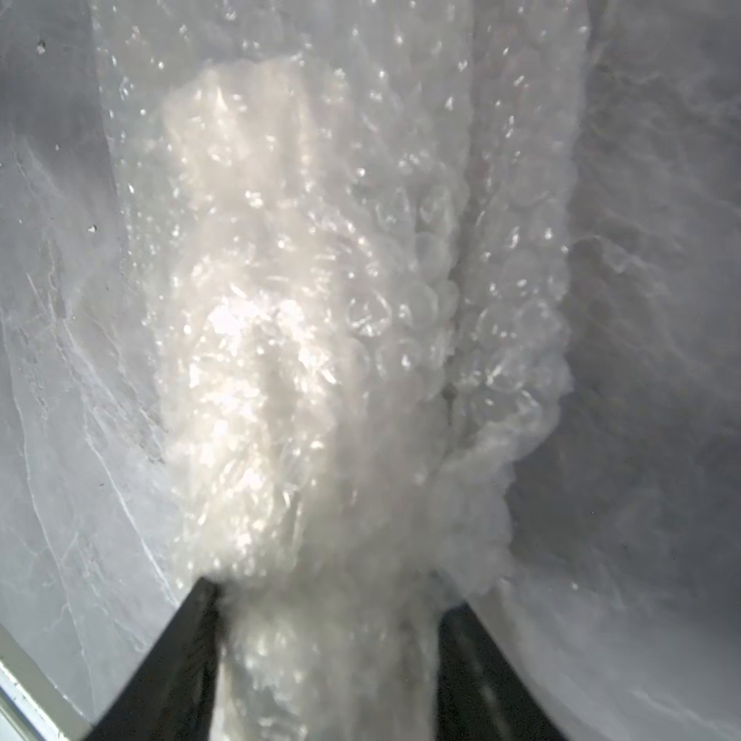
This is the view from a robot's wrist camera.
Operator: What's the straight-line gap from fingertip to the bubble wrap seen at (x=233, y=94)? Tell me briefly.
Robot: Measured at the fingertips, my distance to the bubble wrap seen at (x=233, y=94) is 3.9 inches.
